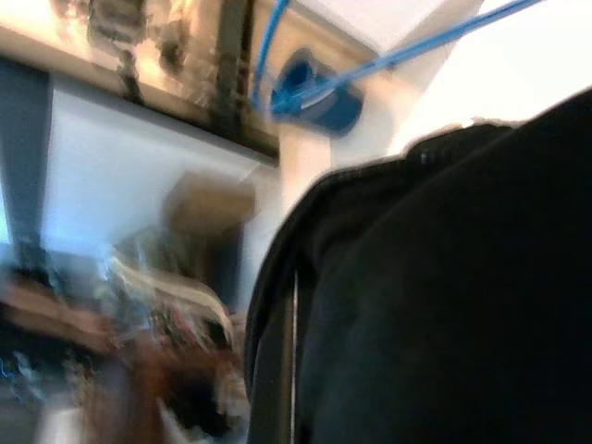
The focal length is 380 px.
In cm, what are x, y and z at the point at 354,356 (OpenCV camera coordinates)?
(1.1, 2.8, 7.8)

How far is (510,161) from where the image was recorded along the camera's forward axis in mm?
89

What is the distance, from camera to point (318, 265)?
0.094 meters

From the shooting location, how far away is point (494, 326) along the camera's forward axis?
0.235 ft

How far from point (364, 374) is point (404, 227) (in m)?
0.033

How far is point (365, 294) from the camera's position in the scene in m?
0.082

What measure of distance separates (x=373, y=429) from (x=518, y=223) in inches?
2.01

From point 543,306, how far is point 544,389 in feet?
0.048

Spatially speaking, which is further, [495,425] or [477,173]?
[477,173]

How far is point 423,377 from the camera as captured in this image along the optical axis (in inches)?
2.82

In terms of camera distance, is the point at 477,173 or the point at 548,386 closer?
the point at 548,386

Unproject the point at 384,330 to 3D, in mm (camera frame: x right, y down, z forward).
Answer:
(17, 22, 77)

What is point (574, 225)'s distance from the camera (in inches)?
3.05

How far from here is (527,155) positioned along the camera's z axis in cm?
8.8

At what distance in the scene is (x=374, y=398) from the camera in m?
0.074

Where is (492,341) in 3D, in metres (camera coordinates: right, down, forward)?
(0.036, 0.022, 0.070)

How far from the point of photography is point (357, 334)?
0.262 ft

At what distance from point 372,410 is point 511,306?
3.3 cm

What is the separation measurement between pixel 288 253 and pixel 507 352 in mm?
52

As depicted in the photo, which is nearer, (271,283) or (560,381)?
(560,381)

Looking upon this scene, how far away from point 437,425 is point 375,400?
0.038 ft
